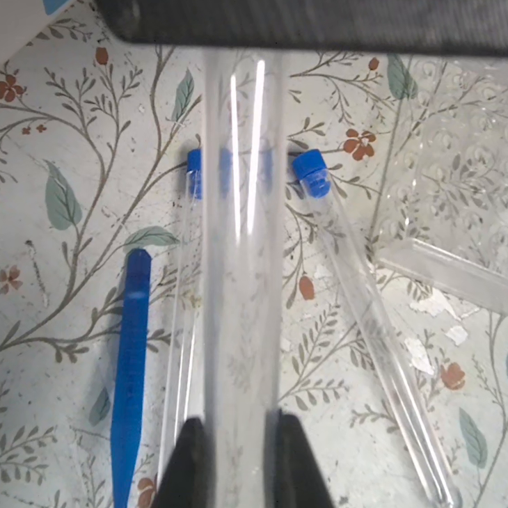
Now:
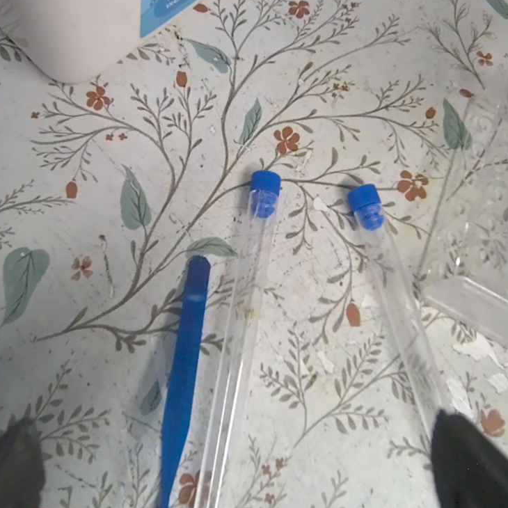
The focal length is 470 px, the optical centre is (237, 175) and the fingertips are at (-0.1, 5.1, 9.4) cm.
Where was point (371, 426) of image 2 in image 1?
[332, 399]
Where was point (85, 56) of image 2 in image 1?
out of view
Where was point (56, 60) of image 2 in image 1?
out of view
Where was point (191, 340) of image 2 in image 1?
[135, 340]
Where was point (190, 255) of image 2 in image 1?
[128, 249]
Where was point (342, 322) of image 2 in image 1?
[295, 297]
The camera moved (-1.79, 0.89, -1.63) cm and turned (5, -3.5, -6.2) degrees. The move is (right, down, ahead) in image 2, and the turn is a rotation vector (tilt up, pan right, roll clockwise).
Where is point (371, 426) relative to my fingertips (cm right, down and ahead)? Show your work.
Same point in image 1: (332, 399)
Lens distortion: small
With the camera's turn undone = (332, 399) rotated by (-5, 3.5, 6.2) degrees = (339, 466)
Disparity in y = 466 - 426 = 40 px
Pixels from centre = 466 - 175 = 291 px
Depth = (focal length * move down - pixels from centre * move ahead) / disparity = (470 * 0.89 - 291 * (-1.63)) / 40 = (418.3 - (-474.33)) / 40 = 892.63 / 40 = 22.3 cm
Right of the camera ~ 6.3 cm
Down from the camera ~ 11.2 cm
From the fingertips = (right, down, depth) - fingertips = (6.3, 11.2, 22.3) - (-0.1, 5.1, 9.4) = (6.4, 6.1, 12.9) cm
Would the fingertips close on that exact spot? no
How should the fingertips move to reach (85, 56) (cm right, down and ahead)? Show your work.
Same point in image 1: out of view, so can't triangulate
Depth ~ 22.9 cm
Right of the camera ~ -7.5 cm
Down from the camera ~ -5.5 cm
From the fingertips = (right, down, depth) - fingertips = (-7.5, -5.5, 22.9) - (-0.1, 5.1, 9.4) = (-7.4, -10.6, 13.5) cm
Would the fingertips close on that exact spot? no
